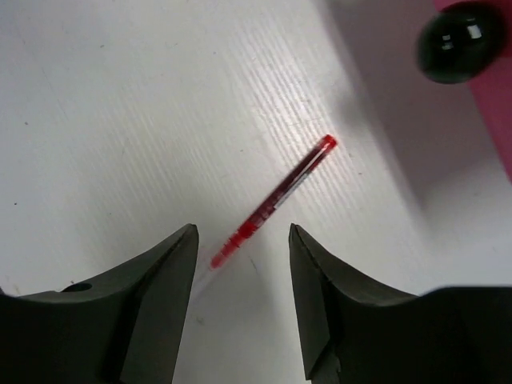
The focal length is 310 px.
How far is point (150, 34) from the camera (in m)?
0.198
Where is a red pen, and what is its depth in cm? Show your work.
Location: (328, 143)
Edges: (211, 268), (333, 137)
Apparent size = sqrt((333 - 211)**2 + (268 - 137)**2) = 179 px
Actual size ~ 11.7 cm
Distance = focal length * actual size / apparent size = 310 * 11.7 / 179 = 20.3 cm
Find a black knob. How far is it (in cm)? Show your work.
Location: (461, 42)
Edges: (438, 15), (484, 68)
Apparent size = sqrt((484 - 438)**2 + (68 - 15)**2) = 70 px
Actual size ~ 2.8 cm
Distance = focal length * actual size / apparent size = 310 * 2.8 / 70 = 12.4 cm
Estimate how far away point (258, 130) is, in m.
0.203
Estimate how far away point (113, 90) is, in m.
0.199
